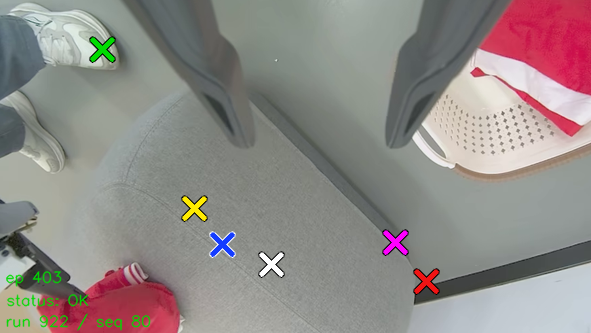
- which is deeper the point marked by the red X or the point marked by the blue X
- The point marked by the red X.
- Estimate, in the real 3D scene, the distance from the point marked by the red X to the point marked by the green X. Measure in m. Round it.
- Approximately 0.91m.
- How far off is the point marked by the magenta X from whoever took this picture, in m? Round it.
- Approximately 0.66m.
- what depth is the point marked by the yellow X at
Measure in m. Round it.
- Approximately 0.42m.
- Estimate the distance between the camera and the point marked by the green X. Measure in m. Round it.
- Approximately 0.70m.
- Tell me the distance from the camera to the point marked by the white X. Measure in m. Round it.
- Approximately 0.45m.
